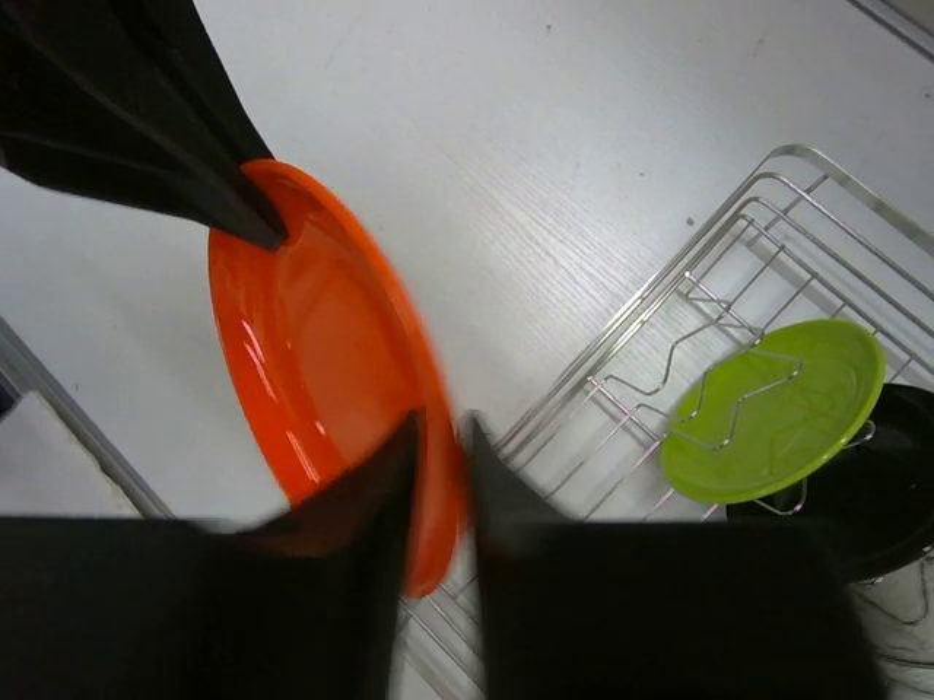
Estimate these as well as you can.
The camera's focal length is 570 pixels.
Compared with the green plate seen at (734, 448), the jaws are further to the left in the image.
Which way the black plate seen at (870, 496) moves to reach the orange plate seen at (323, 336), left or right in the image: left.
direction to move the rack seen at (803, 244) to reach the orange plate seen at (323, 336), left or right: left
